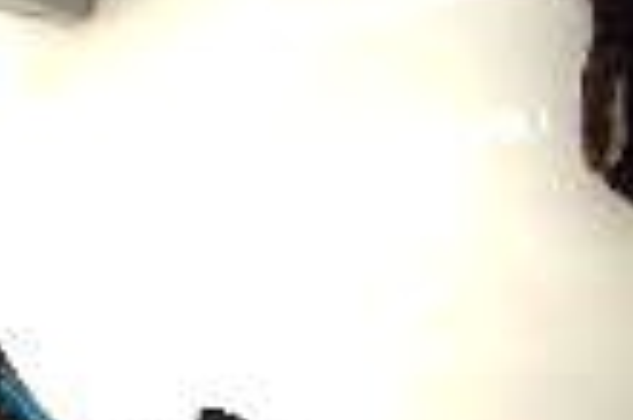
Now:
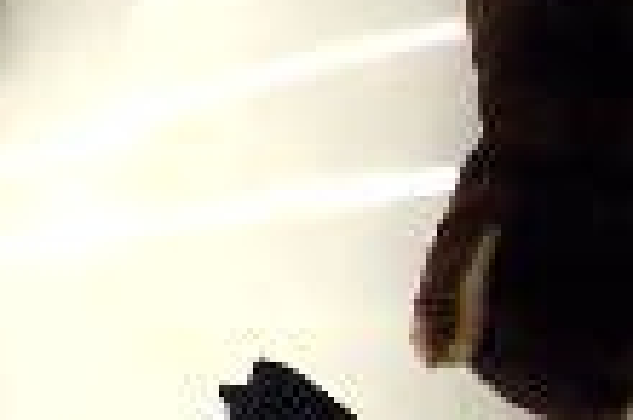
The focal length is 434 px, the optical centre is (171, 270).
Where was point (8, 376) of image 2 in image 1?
[164, 278]
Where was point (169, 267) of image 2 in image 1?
[345, 149]
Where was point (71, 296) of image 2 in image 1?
[241, 189]
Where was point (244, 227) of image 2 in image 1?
[414, 109]
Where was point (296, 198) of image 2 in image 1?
[456, 84]
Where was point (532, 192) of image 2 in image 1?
out of view
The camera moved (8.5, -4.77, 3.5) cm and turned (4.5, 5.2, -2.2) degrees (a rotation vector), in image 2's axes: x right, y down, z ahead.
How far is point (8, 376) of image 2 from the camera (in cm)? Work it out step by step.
Match in image 1: (164, 278)
Lens distortion: too large to triangulate
Depth ≈ 31.1 cm
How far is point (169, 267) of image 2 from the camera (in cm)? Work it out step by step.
Match in image 1: (345, 149)
Lens distortion: too large to triangulate
Depth ≈ 22.3 cm
